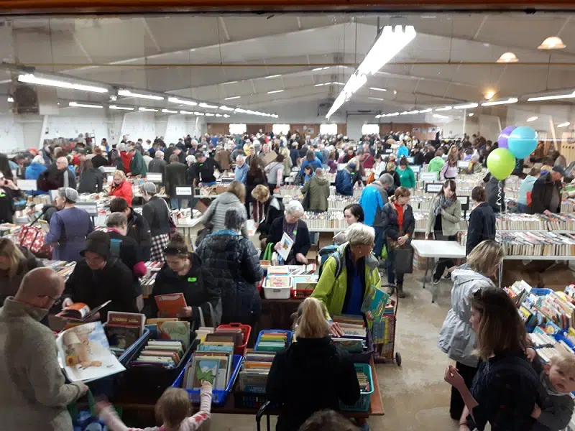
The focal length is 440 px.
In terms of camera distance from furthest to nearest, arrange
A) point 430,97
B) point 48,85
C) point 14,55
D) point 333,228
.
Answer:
point 430,97
point 333,228
point 48,85
point 14,55

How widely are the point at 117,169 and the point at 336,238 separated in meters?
2.83

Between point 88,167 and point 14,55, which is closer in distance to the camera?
point 14,55

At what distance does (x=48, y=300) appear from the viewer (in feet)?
7.40

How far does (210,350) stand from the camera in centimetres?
309

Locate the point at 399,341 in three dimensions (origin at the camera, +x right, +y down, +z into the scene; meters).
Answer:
(1.36, 1.53, 5.37)

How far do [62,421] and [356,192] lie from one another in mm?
7734

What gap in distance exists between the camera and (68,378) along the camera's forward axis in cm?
240

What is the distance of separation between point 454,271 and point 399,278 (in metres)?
3.20

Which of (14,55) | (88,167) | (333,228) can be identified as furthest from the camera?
(333,228)

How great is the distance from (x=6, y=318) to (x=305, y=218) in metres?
5.46

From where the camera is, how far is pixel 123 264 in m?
3.55

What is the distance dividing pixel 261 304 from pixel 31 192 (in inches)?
88.6

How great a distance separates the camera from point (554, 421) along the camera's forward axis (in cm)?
233

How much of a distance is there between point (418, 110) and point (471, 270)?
8.20 meters

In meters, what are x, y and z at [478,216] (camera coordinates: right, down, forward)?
(2.41, 0.01, 5.59)

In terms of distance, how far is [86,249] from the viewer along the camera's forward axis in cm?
343

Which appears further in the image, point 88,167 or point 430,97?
point 430,97

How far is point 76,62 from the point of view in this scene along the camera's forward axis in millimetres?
2902

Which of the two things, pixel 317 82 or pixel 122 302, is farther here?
pixel 317 82

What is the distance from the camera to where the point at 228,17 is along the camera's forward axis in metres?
1.70

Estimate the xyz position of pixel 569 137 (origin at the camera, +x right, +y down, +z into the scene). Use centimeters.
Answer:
(248, -69, 389)

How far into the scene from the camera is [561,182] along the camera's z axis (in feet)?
23.8
